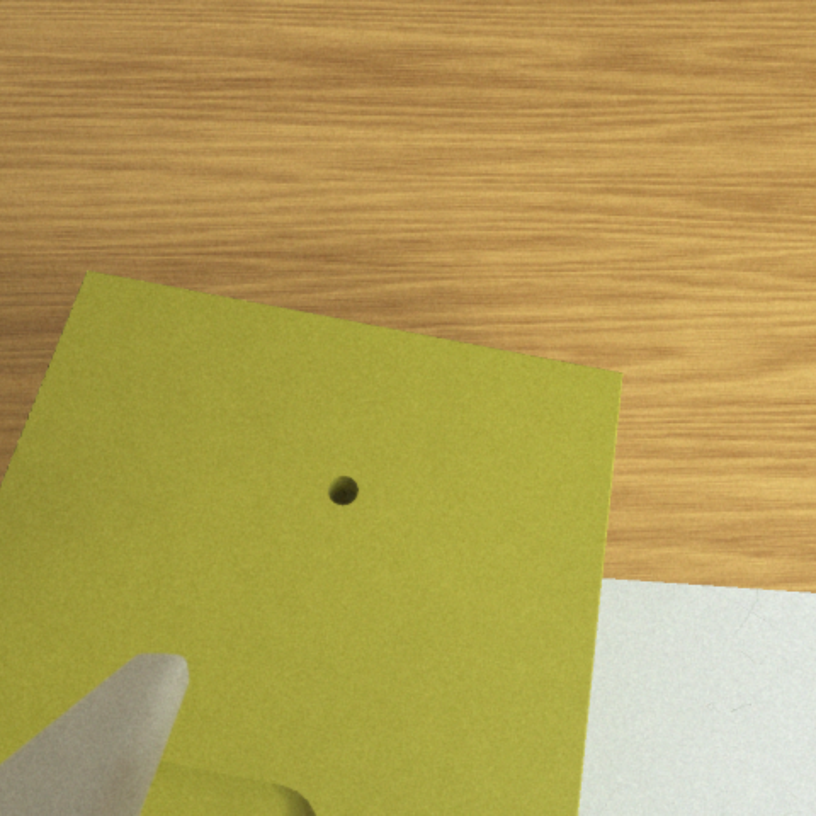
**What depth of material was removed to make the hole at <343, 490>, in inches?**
0.6 in.

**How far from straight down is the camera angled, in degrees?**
21 degrees.

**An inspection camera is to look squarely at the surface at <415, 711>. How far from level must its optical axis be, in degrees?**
90 degrees.

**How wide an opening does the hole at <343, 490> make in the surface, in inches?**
0.3 in.

